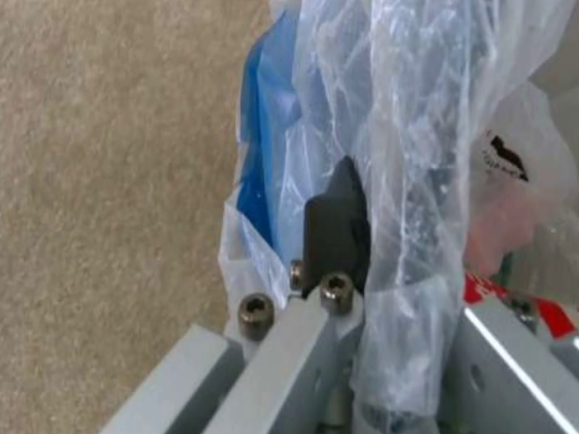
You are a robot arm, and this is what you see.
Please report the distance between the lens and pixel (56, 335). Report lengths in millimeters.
311

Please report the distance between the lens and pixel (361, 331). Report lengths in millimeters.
94

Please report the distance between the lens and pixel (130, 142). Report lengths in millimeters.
352

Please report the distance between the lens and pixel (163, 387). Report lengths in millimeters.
75

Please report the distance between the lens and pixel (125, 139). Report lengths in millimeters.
352

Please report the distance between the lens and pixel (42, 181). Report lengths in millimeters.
334

